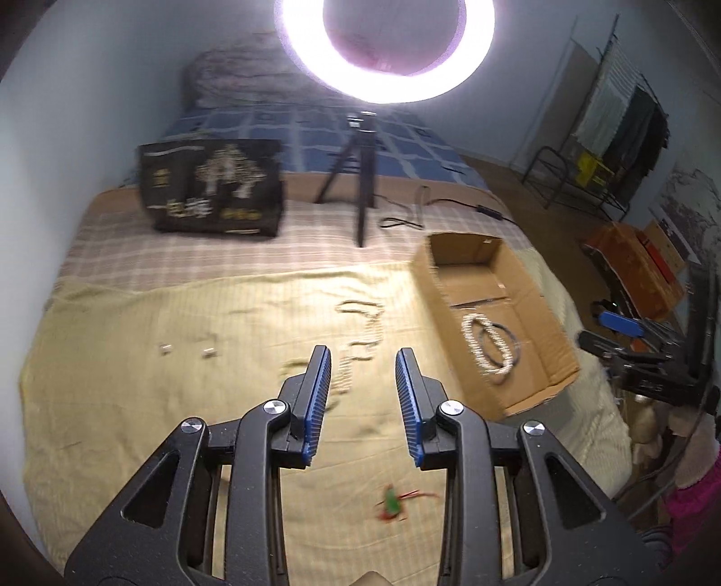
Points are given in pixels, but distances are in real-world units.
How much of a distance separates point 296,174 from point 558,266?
130.4 cm

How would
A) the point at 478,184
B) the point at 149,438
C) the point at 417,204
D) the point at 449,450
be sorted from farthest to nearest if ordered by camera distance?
1. the point at 478,184
2. the point at 417,204
3. the point at 149,438
4. the point at 449,450

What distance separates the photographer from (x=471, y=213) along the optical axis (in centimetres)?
56.8

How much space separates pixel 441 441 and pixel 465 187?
2.316 ft

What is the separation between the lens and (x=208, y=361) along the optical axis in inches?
10.42

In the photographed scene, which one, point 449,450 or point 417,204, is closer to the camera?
point 449,450

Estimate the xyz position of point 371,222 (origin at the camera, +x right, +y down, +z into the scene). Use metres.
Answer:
(0.017, -0.107, 0.475)

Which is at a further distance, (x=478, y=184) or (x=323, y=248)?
(x=478, y=184)

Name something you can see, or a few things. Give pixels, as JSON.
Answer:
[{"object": "striped cloth", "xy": [113, 383]}, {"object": "loose bead strand", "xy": [377, 324]}]

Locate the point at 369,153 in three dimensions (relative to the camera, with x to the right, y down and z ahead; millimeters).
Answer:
(12, -187, 366)

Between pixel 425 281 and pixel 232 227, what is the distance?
0.284 meters

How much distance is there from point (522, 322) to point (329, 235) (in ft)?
1.106

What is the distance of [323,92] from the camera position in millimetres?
887

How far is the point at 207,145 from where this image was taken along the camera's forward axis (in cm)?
29.7

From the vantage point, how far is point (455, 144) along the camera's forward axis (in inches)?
67.97

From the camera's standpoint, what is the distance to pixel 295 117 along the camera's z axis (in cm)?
79.4

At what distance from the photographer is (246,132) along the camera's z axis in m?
0.665

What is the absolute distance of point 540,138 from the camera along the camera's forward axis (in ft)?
5.510
